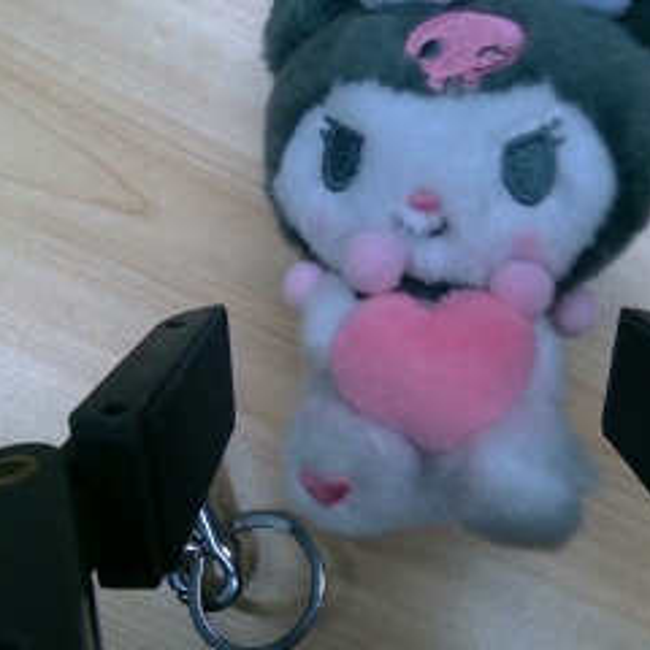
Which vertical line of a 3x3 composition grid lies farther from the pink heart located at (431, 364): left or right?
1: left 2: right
1
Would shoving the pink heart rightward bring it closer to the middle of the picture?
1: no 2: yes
1
